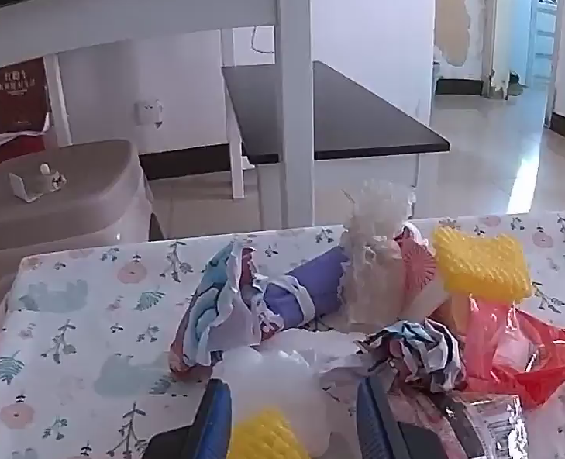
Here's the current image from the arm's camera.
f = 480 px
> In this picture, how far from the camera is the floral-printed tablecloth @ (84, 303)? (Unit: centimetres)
33.7 cm.
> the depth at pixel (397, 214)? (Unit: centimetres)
30.8 cm.
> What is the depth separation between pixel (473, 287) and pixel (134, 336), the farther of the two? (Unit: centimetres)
6.8 cm.
